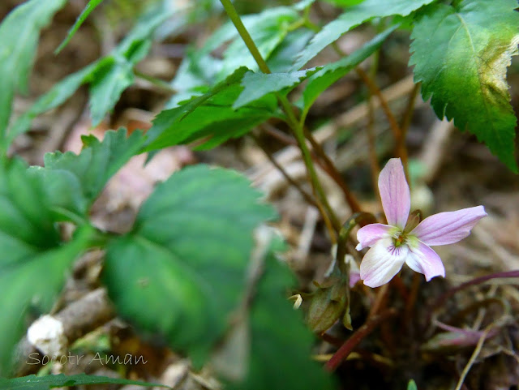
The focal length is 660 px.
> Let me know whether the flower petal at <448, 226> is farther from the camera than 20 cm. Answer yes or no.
No
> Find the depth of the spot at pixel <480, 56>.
That's 10.4 cm.
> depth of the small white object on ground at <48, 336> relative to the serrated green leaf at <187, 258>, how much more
by 4.2 cm
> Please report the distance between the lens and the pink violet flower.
Around 10.5 cm.
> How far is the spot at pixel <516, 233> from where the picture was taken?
The depth is 18.0 cm.
